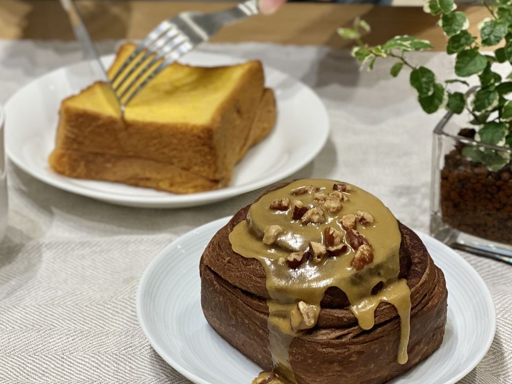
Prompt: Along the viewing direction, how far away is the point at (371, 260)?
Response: 49.7 centimeters

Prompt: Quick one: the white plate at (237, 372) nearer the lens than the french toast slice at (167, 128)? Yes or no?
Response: yes

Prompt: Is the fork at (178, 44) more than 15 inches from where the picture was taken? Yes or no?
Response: yes

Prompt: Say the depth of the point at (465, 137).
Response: 58.8 centimeters

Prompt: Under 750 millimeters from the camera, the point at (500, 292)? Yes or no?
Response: yes

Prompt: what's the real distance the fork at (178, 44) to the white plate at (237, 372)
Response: 26.3 centimeters

